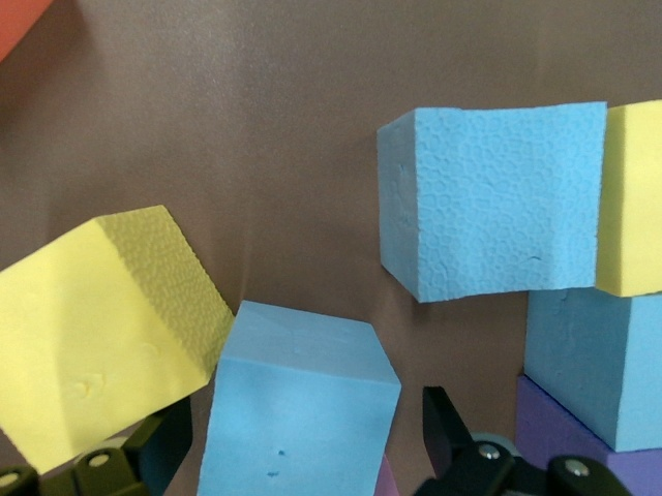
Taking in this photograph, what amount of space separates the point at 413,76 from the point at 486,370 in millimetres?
142

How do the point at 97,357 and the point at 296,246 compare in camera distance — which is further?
the point at 296,246

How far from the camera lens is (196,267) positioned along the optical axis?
0.166 m

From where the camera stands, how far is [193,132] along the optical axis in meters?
0.165

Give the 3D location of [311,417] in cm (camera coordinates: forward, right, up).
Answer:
(13.0, -0.7, -5.5)

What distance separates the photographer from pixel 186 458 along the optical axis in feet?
0.643

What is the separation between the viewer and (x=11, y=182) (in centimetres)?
16.2

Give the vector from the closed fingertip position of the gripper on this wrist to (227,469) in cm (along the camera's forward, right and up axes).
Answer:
(-3.3, -2.4, -1.3)

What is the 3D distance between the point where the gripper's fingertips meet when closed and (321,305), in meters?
0.040

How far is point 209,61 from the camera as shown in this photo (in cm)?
16.1

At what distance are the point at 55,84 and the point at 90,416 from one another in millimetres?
127

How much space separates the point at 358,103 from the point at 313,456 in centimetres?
13.6

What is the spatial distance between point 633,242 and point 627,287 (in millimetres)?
15

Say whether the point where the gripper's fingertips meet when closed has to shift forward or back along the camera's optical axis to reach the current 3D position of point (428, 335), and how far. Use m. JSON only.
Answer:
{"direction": "forward", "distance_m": 0.026}

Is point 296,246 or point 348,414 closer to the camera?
point 348,414

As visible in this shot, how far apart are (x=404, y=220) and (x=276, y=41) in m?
0.092

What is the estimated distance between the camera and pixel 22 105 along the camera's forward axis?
0.517 feet

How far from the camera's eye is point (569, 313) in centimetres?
16.5

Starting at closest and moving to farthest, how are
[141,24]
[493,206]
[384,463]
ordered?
1. [493,206]
2. [141,24]
3. [384,463]

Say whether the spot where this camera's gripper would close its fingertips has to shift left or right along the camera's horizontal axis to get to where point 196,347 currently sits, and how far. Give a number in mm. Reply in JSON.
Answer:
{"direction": "left", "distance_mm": 34}

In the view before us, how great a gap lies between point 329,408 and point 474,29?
0.161 meters

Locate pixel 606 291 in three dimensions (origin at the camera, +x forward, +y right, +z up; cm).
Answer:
(13.6, 9.4, -1.5)

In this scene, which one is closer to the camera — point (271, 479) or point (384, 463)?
point (271, 479)

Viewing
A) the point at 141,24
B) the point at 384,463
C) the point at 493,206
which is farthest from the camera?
the point at 384,463

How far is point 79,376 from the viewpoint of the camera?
120 millimetres

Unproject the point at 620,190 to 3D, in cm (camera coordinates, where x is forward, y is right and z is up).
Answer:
(12.4, 9.0, 1.8)

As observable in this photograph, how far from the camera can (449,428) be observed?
4.62 inches
